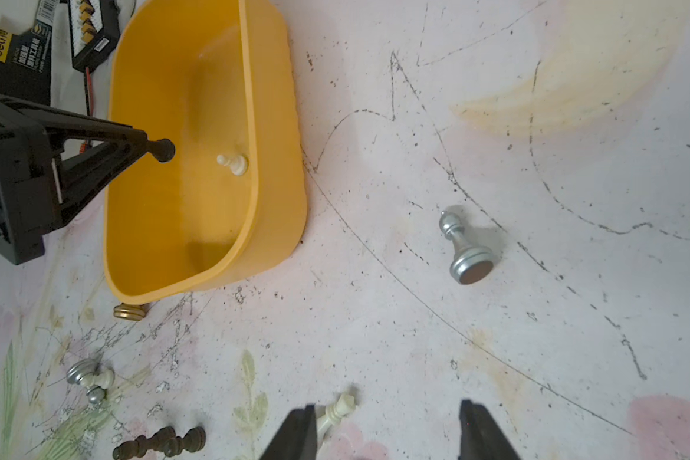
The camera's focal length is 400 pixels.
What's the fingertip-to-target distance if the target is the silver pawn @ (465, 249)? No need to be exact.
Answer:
0.13m
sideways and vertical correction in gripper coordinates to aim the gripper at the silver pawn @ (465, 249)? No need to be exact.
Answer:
right by 0.04m / down by 0.03m
